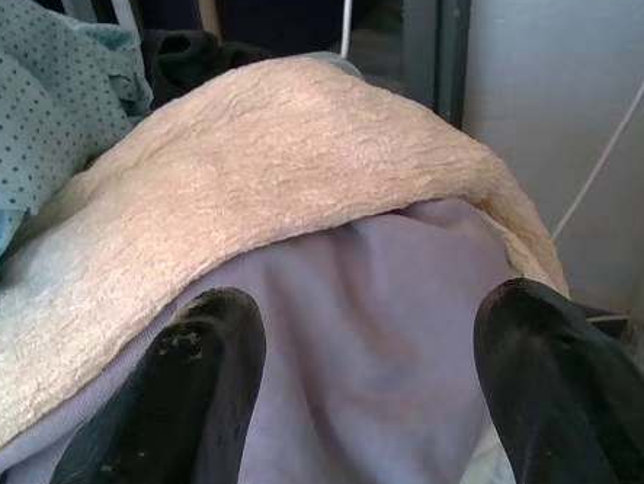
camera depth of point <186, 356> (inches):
2.9
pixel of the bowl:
Not in the image.
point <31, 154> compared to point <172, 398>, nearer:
point <172, 398>
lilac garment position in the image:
<359, 371>
